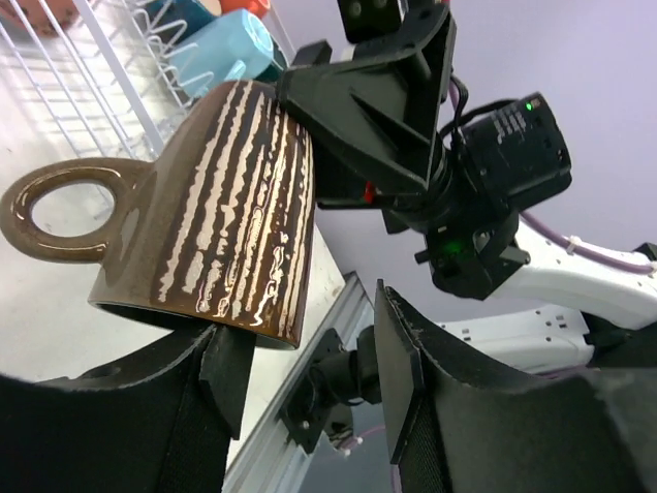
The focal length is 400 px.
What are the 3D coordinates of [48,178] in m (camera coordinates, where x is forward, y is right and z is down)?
(0.146, -0.101, -0.025)

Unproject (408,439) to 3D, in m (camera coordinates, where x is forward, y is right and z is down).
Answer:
(0.093, 0.019, 0.045)

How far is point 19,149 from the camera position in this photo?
0.32m

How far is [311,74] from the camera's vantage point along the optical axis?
0.481 feet

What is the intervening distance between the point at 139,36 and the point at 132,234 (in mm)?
481

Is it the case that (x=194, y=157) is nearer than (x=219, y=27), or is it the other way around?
(x=194, y=157)

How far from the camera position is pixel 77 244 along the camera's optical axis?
0.14m

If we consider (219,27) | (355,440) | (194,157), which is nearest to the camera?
(194,157)

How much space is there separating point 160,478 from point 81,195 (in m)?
0.35

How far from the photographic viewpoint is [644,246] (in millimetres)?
412

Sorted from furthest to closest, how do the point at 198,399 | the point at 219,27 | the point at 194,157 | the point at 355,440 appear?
the point at 355,440, the point at 219,27, the point at 194,157, the point at 198,399

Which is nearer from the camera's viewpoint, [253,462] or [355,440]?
[253,462]

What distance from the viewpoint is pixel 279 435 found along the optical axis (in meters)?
0.46

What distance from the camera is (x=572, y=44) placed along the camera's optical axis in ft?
2.00

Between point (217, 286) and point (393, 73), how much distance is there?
13.3 cm

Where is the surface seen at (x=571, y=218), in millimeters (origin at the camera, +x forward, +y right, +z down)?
(683, 420, -48)

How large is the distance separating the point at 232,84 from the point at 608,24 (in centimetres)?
68.9

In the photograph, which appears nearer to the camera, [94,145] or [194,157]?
[194,157]

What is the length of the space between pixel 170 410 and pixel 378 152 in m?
0.13

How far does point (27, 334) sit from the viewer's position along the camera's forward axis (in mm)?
279

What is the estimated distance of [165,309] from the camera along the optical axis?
10.6 centimetres

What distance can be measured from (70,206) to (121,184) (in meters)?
0.24

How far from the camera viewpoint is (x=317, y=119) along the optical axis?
0.15 m
